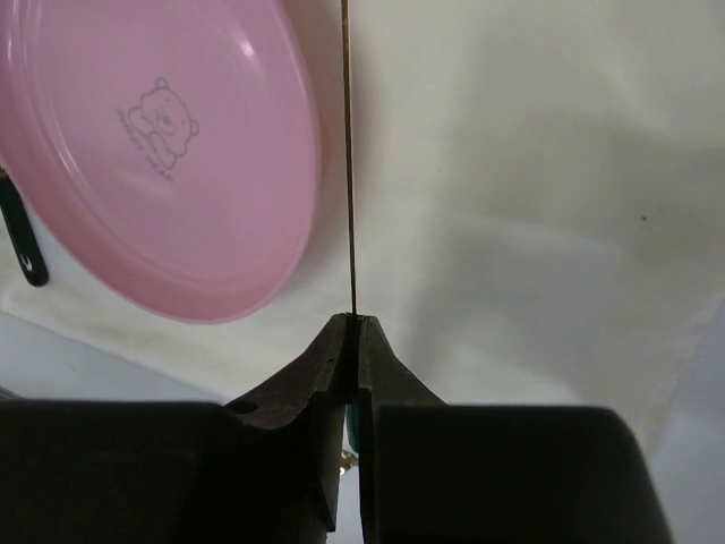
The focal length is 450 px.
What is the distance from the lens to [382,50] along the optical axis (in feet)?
0.526

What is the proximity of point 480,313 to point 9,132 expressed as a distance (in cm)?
26.4

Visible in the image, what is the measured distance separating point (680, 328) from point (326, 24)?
0.172 metres

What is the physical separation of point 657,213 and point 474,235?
6.3 centimetres

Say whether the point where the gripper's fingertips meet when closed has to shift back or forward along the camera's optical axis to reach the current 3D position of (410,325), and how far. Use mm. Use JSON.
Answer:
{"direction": "forward", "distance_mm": 62}

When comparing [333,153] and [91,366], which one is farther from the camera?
[91,366]

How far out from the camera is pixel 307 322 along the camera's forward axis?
238 mm

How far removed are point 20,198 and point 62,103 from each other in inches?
4.03

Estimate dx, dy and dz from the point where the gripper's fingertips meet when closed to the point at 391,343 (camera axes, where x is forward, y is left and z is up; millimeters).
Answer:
(72, -15, -18)

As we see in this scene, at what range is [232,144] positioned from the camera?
7.97 inches

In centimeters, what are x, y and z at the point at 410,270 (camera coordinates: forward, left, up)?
(19.8, -1.7, -0.1)

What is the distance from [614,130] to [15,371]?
0.529m

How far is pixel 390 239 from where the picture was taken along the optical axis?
195mm

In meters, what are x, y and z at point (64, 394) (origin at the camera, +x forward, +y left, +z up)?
(0.407, 0.286, -0.117)

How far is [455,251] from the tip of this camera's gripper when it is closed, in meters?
0.060

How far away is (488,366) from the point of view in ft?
0.665

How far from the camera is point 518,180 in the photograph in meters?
0.163

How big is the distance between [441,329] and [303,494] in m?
0.150

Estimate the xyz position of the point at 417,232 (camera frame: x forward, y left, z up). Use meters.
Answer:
(0.189, -0.019, 0.015)

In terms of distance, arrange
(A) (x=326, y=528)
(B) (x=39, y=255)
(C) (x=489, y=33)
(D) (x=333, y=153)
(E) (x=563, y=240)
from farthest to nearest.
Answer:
(B) (x=39, y=255) > (D) (x=333, y=153) > (E) (x=563, y=240) > (C) (x=489, y=33) > (A) (x=326, y=528)

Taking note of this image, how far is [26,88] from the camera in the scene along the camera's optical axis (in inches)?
9.18

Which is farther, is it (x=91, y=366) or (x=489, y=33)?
(x=91, y=366)

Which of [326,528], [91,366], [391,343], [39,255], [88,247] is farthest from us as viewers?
[91,366]

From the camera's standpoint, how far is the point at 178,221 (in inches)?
9.44

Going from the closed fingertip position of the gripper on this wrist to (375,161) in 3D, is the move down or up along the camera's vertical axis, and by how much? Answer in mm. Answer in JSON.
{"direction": "up", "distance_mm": 63}

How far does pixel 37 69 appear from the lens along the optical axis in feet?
0.749

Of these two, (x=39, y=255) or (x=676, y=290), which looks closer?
(x=676, y=290)
